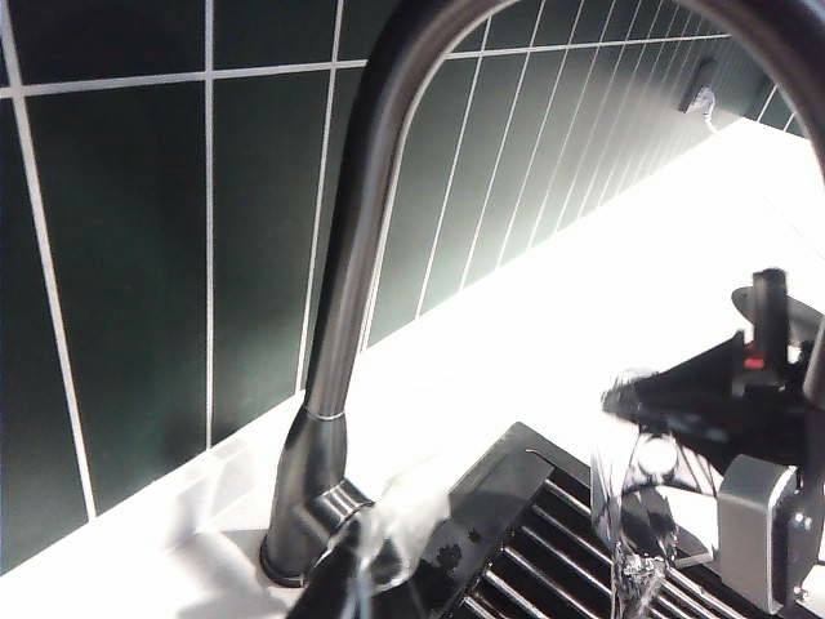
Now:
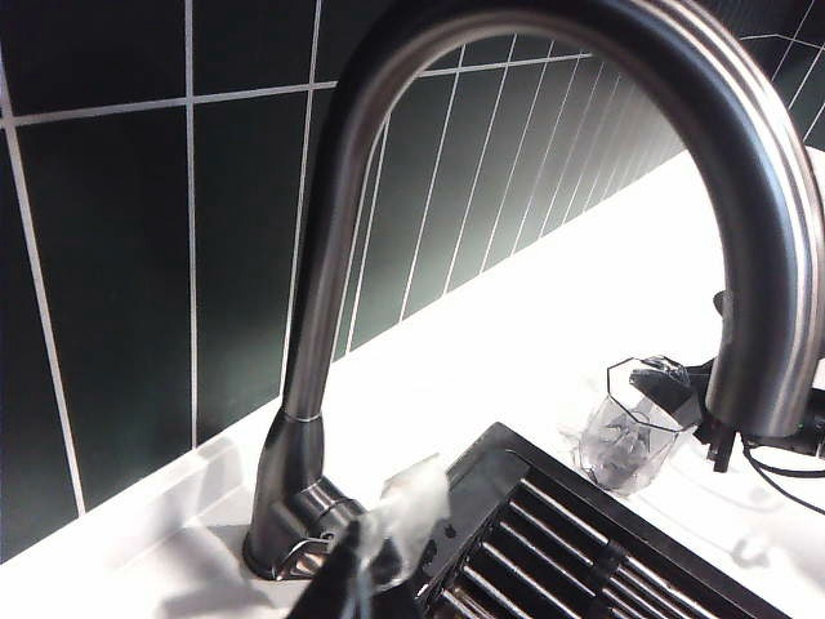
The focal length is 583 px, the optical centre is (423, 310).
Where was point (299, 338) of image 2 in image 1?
[324, 330]
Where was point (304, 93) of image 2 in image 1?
[327, 72]
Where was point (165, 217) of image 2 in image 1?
[182, 201]
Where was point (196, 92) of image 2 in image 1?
[216, 66]
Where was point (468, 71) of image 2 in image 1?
[490, 55]
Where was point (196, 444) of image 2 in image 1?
[210, 444]
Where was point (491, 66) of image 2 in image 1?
[513, 51]
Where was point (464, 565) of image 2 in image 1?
[487, 570]
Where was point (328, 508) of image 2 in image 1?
[352, 512]
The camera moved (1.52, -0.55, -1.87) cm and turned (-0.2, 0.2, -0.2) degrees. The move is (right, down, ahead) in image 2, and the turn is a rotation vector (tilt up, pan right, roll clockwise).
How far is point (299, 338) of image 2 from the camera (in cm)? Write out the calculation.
Same point in image 1: (324, 330)
Lens distortion: small
Without the rotation = (324, 330) rotated by (0.2, -0.2, 0.2) degrees = (322, 328)
Disparity in x = 322 − 299 = 23 px
Pixels from centre = 322 − 423 = -101 px
Depth = (focal length × move right − pixels from centre × move ahead) ÷ disparity = (583 × 1.52 − (-101) × (-1.87)) ÷ 23 = (886.16 − 188.87) ÷ 23 = 697.29 ÷ 23 = 30.3 cm
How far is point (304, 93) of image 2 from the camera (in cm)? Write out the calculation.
Same point in image 1: (327, 72)
Lens distortion: small
Without the rotation = (327, 72) rotated by (0.2, -0.2, 0.2) degrees = (326, 69)
Disparity in y = 69 − 93 = -24 px
Pixels from centre = 69 − 310 = -241 px
Depth = (focal length × move down − pixels from centre × move ahead) ÷ disparity = (583 × (-0.55) − (-241) × (-1.87)) ÷ (-24) = (-320.65 − 450.67) ÷ (-24) = -771.32 ÷ (-24) = 32.1 cm
